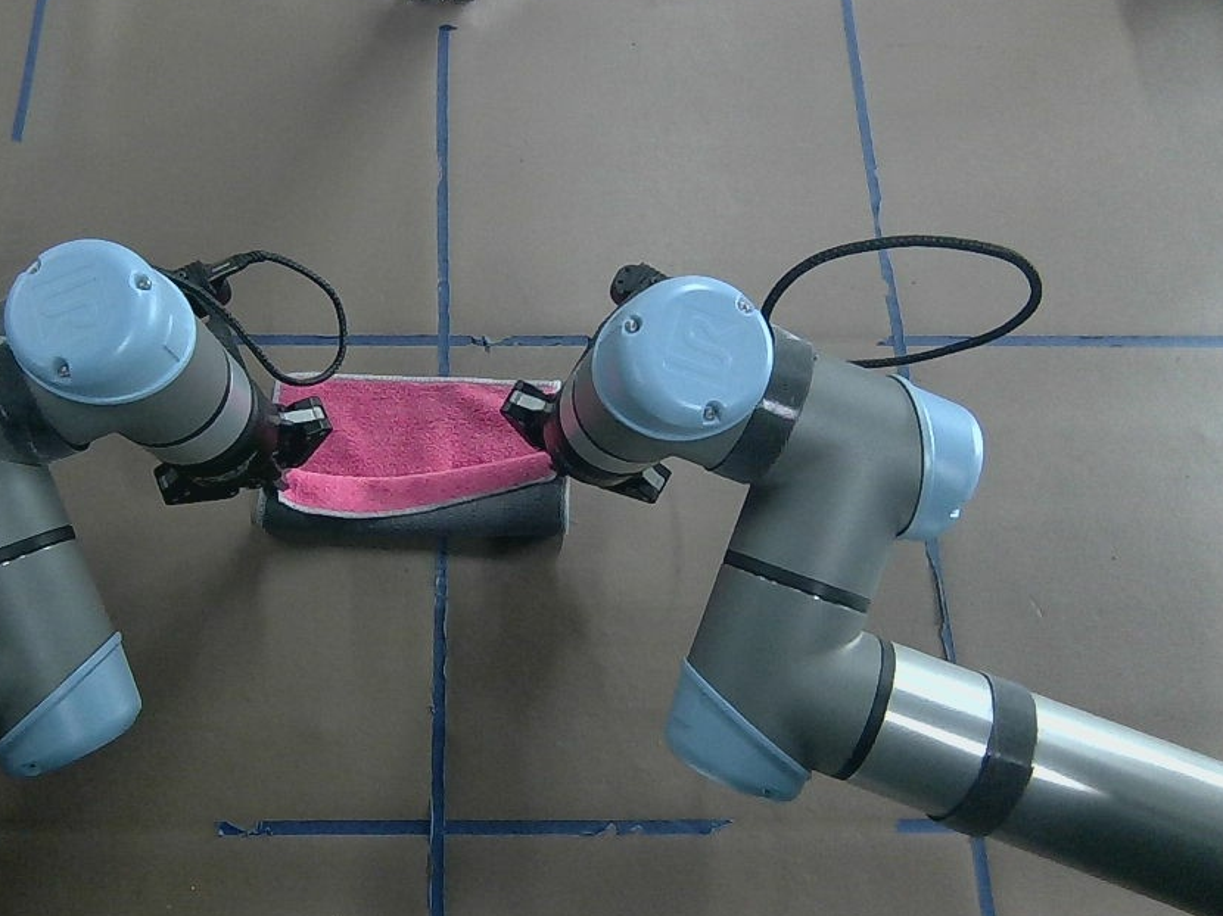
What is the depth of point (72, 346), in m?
0.47
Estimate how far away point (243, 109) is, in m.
0.98
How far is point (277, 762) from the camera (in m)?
0.77
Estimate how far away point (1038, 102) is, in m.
0.99
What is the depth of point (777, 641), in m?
0.50
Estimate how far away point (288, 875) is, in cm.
74.1
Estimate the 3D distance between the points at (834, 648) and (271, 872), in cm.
45.1
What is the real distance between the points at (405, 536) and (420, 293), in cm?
22.4
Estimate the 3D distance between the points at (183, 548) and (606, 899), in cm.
41.8
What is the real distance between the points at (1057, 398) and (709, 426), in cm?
56.7
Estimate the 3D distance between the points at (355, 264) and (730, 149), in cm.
37.0
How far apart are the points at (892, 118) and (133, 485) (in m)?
0.78
